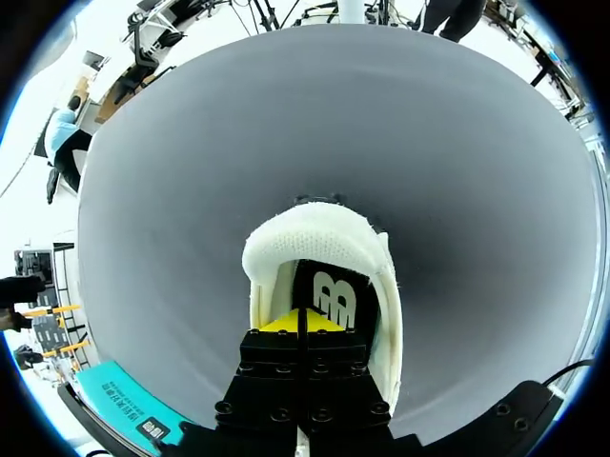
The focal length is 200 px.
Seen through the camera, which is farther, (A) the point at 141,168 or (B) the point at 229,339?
(A) the point at 141,168

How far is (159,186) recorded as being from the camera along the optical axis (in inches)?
8.47

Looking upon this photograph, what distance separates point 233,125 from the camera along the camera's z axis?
0.193 meters

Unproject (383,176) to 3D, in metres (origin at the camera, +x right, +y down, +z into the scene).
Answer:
(0.070, -0.049, 0.160)

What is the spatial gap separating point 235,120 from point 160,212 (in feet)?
0.490

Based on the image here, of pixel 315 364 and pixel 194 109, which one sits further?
pixel 194 109

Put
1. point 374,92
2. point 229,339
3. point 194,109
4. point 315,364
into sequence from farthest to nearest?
1. point 194,109
2. point 229,339
3. point 374,92
4. point 315,364

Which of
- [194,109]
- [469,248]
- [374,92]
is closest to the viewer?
[469,248]

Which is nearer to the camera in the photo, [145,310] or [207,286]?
[207,286]

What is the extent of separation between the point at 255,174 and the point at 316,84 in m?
0.123

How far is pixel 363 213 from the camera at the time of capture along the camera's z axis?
0.162 m

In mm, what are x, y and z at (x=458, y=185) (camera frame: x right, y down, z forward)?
(147, -45, 144)

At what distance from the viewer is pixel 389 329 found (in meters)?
0.083

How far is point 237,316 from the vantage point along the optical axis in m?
0.184

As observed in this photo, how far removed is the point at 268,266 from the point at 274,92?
202mm

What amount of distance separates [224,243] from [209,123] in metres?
0.151

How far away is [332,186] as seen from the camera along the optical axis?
169mm

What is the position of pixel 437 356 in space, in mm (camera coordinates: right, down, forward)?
(136, 125, 141)

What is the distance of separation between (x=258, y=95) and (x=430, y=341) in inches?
12.52

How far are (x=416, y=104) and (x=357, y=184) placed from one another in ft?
0.384

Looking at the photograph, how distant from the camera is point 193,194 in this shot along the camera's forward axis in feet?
0.657

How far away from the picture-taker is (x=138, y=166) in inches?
9.16

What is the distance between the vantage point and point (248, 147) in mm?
188
